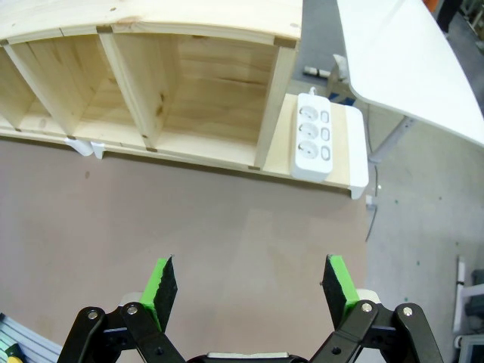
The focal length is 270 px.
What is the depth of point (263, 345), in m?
0.420
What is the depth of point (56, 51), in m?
0.351
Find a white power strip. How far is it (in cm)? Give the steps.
Location: (311, 162)
Opposite edges: (292, 136), (331, 139)
Size in pixels = √((331 - 292)² + (139 - 136)²) = 39 px
True size ≈ 7.2 cm
Distance from the camera = focal length · true size / size in pixels = 270 · 7.2 / 39 = 49.8 cm
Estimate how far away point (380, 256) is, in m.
1.408
